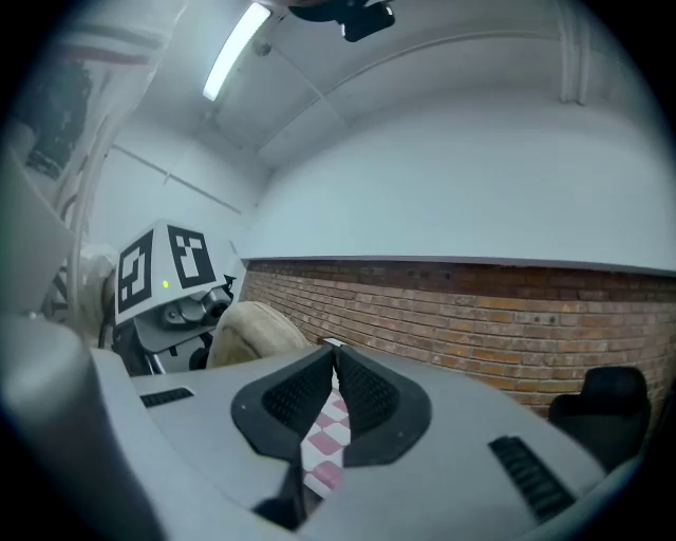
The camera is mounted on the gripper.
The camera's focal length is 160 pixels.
1. Point (x=319, y=135) and point (x=476, y=235): which is further from the camera? Answer in a sentence.
Point (x=319, y=135) sits farther back.
2. Less than 3 ft between the lens and point (x=352, y=172)? Reply YES or NO.
NO
3. i need the depth for point (x=359, y=329)
Answer in a sentence.
It's 3.0 ft away.
